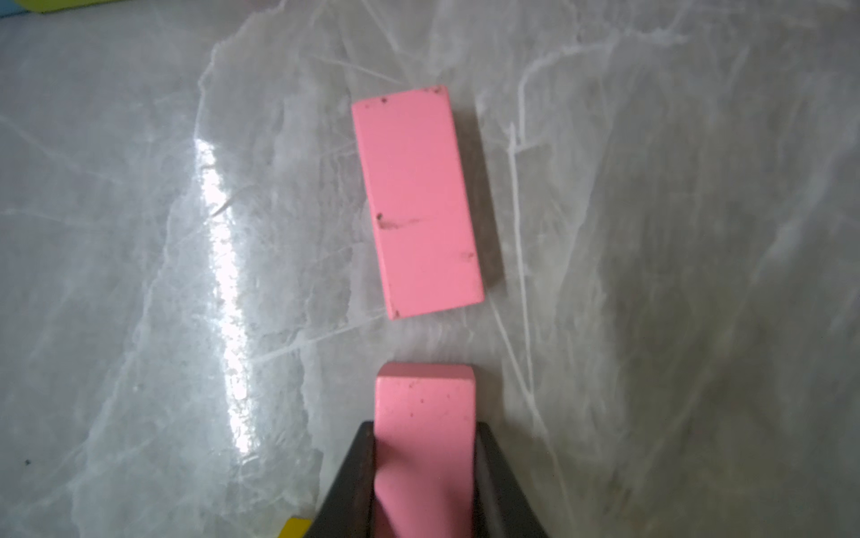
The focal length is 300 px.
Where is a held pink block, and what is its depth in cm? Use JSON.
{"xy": [426, 404], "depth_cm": 8.5}
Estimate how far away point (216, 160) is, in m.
0.101
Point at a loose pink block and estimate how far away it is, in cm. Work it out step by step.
Position in the image: (417, 200)
Edges: (371, 210), (465, 193)
Span in pixels = √((465 − 371)² + (210 − 193)²) = 96 px
Physical span ≈ 2.8 cm
Depth = focal length × physical span / span in pixels = 300 × 2.8 / 96 = 8.8 cm
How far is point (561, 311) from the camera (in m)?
0.102
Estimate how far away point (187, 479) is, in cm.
9.8
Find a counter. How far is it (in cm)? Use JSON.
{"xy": [162, 279], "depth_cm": 10.0}
